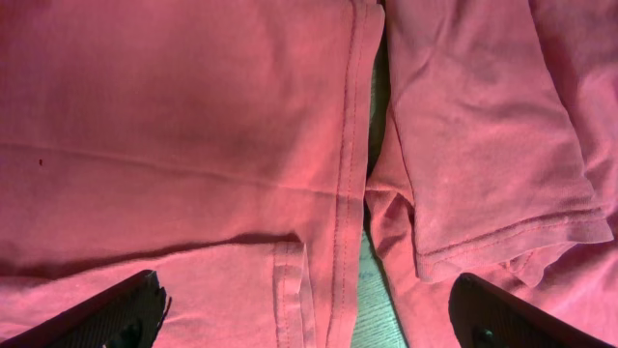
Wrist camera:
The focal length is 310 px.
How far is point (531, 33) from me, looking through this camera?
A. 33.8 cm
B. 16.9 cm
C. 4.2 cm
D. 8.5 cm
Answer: B. 16.9 cm
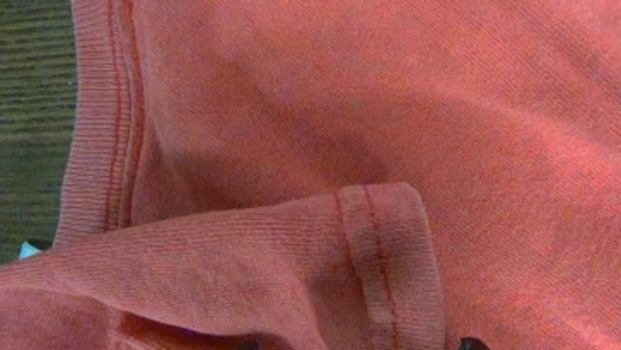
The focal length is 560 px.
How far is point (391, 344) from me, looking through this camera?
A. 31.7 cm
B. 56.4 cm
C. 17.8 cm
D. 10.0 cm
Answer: D. 10.0 cm
